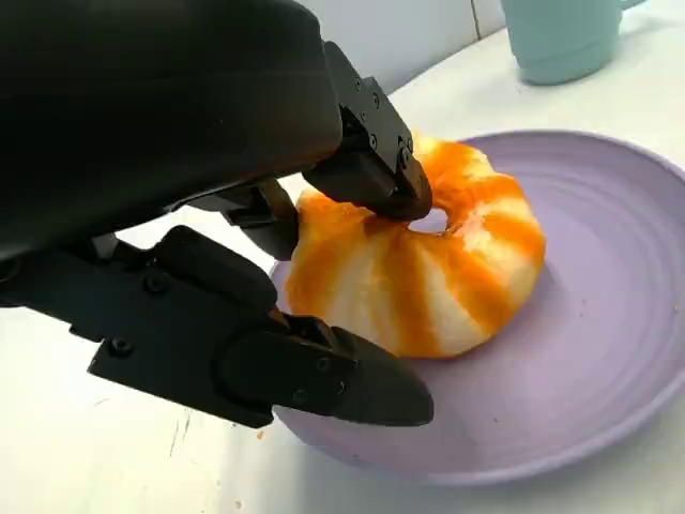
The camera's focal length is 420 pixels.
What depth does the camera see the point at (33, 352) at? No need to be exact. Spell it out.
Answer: three hundred forty-nine millimetres
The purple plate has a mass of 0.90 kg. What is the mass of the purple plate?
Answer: The purple plate has a mass of 0.90 kg.
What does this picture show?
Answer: A black gripper reaches over a purple plate to an orange and cream ring-shaped item that looks like bread, with a pale blue-green cup in the background.
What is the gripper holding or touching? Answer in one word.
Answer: Bread
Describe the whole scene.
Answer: A black robotic gripper is at a ring-shaped, orange and cream striped piece of bread on a light purple plate. The plate rests on a white surface with a few scratches and crumbs. The lower part of a pale blue-green cup or mug is visible at the top right.
